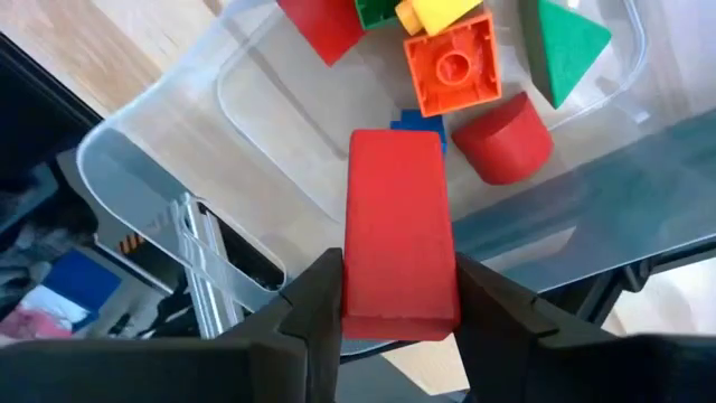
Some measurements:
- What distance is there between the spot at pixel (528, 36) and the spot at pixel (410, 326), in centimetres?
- 12.1 cm or so.
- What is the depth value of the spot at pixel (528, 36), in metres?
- Somewhere near 0.141 m.
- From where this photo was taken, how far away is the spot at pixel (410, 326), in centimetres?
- It's roughly 9.0 cm from the lens.
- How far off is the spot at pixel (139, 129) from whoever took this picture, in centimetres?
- It's about 20.5 cm away.
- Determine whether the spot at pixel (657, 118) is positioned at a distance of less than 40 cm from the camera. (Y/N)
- Y
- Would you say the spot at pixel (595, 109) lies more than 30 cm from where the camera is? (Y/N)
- N
